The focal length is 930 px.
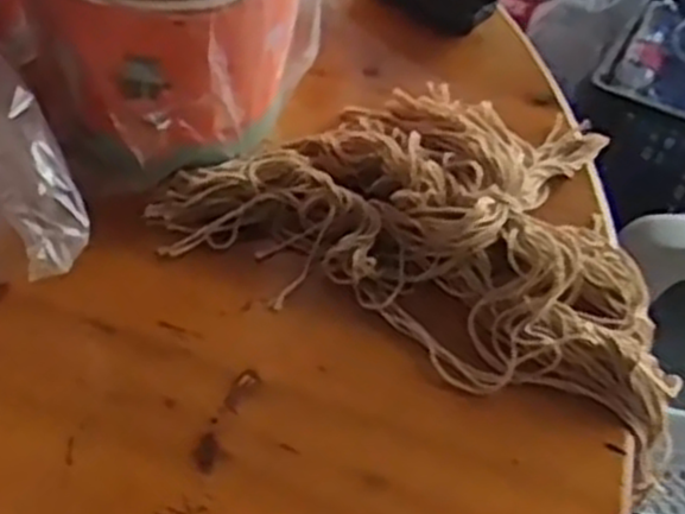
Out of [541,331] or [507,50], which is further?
[507,50]

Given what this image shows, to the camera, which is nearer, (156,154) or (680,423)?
(156,154)

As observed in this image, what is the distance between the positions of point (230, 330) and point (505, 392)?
0.479 feet

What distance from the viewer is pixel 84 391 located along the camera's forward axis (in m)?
0.461

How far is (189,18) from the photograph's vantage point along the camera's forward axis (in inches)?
17.95

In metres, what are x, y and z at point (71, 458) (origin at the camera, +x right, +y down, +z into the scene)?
(-0.127, 0.095, 0.433)

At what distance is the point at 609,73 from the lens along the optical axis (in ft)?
4.900

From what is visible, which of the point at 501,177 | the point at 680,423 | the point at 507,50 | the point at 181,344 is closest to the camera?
the point at 181,344

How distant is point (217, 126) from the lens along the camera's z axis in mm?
533

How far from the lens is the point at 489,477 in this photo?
1.477 ft

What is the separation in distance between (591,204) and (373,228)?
151mm

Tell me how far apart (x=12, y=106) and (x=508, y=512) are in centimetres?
30.2

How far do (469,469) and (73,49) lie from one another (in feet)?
0.988

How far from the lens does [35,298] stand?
1.609ft

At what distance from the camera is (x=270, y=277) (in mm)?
521

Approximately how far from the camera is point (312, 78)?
65.0cm

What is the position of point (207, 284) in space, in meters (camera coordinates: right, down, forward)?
(-0.075, 0.015, 0.515)

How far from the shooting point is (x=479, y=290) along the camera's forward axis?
20.42 inches

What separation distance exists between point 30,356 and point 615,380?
0.979 ft

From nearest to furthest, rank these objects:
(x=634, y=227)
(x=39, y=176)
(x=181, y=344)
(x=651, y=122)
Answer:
(x=39, y=176) < (x=181, y=344) < (x=634, y=227) < (x=651, y=122)

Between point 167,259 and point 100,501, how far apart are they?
0.489 feet

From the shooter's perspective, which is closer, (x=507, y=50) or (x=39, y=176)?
(x=39, y=176)

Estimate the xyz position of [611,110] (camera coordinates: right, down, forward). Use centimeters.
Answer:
(41.8, -22.7, 148.5)
